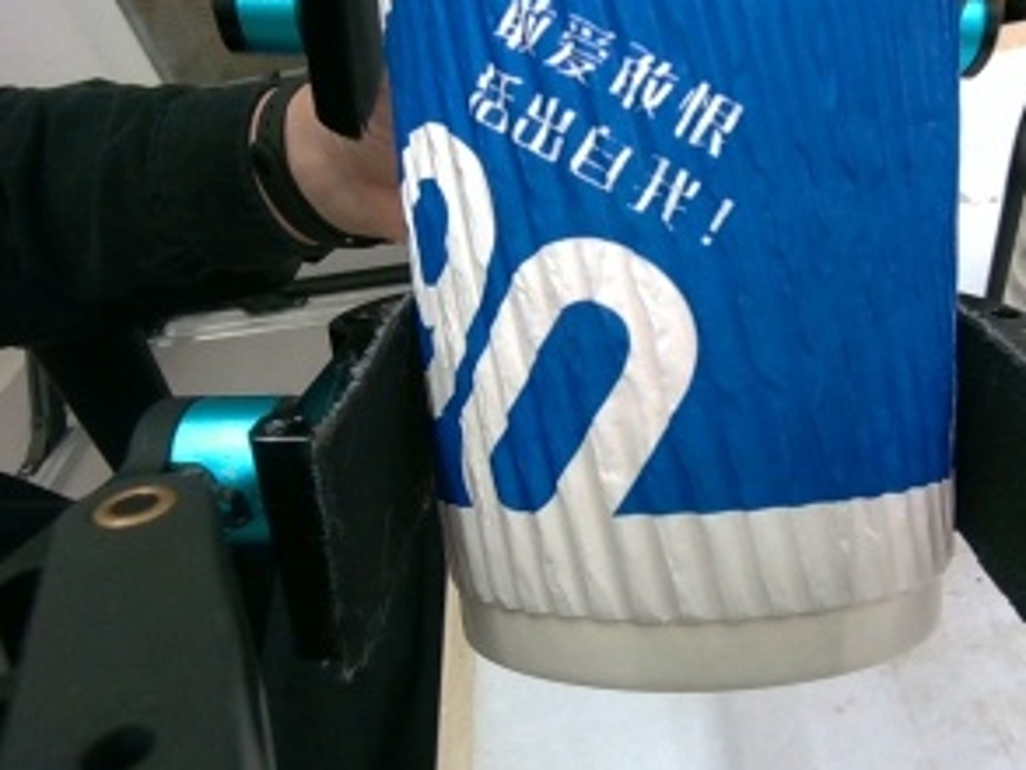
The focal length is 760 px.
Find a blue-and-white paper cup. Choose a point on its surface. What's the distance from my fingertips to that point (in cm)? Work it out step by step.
Where the fingertips would meet: at (673, 428), depth ≈ 11.2 cm
Blue-and-white paper cup: at (677, 127), depth ≈ 7.2 cm
Ahead = object depth - fingertip depth = 7.2 - 11.2 = -4.0 cm
Right of the fingertips ≈ -0.3 cm
Down from the fingertips ≈ -3.1 cm
Total distance = √(ahead² + right² + down²) = √((-4.0)² + (-0.3)² + (-3.1)²) = 5.1 cm
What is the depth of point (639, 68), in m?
0.071
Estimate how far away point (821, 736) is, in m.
0.236
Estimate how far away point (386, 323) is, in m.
0.092
